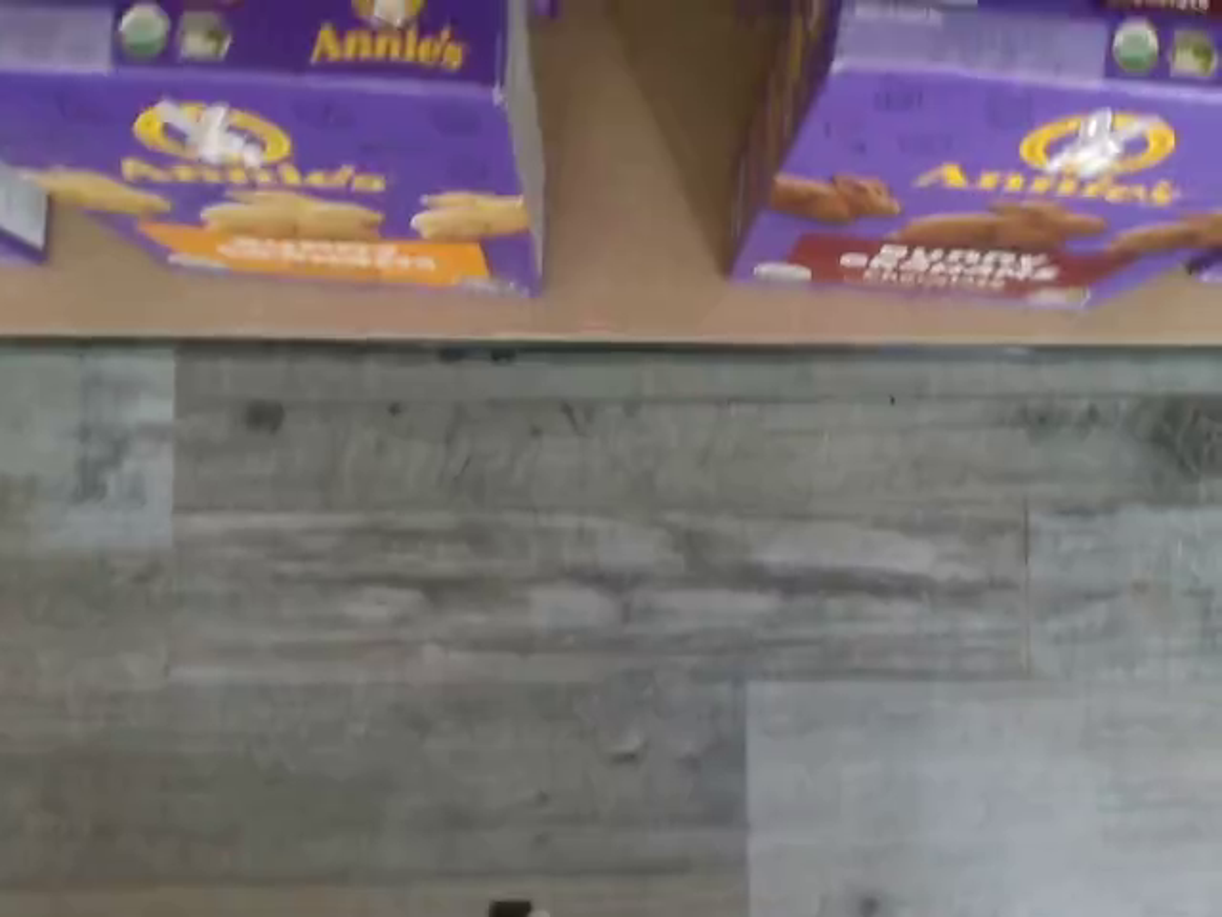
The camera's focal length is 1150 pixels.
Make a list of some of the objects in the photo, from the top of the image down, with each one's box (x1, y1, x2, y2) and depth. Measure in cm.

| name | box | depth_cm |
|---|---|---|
| purple cracker box | [0, 0, 544, 292] | 27.1 |
| purple cracker box | [733, 0, 1222, 308] | 28.2 |
| purple cracker box | [0, 162, 50, 266] | 41.5 |

